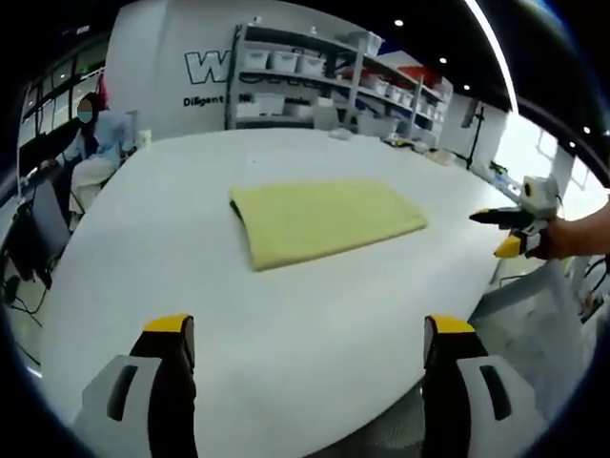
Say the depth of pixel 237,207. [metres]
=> I'd estimate 0.340 m.
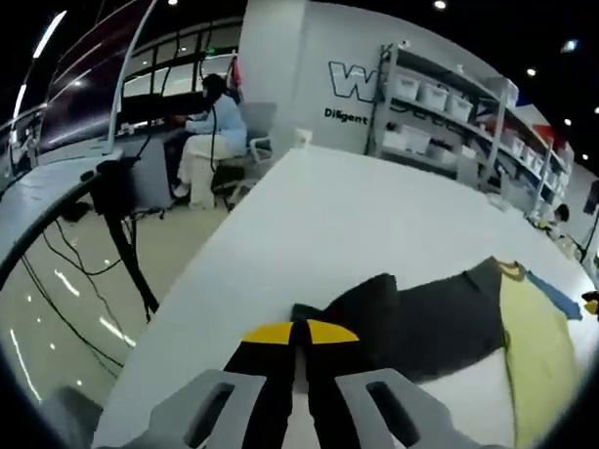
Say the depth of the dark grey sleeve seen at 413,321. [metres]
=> I'd estimate 0.177 m.
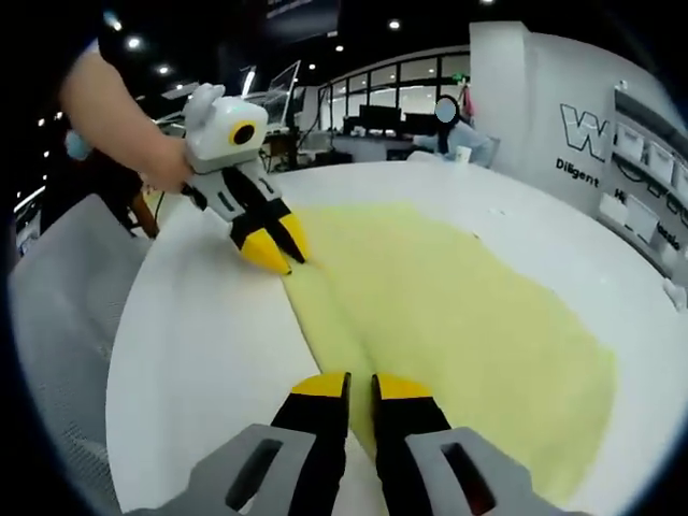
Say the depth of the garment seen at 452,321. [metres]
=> I'd estimate 0.152 m.
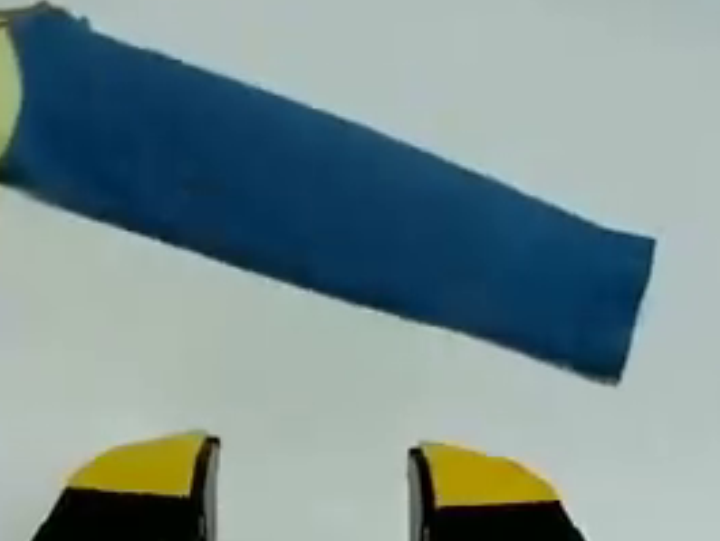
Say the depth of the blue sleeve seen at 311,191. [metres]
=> I'd estimate 0.255 m.
